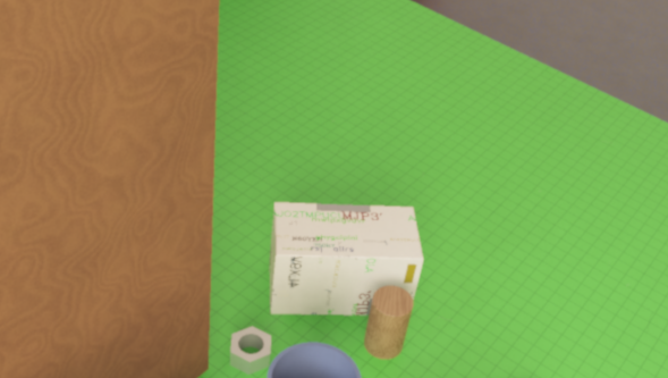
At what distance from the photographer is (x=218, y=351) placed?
745 millimetres

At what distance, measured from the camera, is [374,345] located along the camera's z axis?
748 mm

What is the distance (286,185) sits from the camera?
2.990 ft

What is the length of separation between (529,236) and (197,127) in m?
0.45

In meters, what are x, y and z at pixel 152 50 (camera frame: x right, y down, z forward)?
(-0.098, -0.075, 0.486)

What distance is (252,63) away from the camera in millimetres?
1072

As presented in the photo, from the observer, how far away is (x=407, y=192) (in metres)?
0.92

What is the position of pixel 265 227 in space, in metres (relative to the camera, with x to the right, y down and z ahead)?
(-0.065, 0.037, 0.862)

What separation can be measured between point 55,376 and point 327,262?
0.25 m

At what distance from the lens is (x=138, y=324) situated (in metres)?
0.61

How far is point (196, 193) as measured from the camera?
0.59 metres

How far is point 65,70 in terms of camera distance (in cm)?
44.4

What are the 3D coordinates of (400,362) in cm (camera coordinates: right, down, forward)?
(5.7, 14.8, 75.5)

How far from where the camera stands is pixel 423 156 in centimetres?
97.3
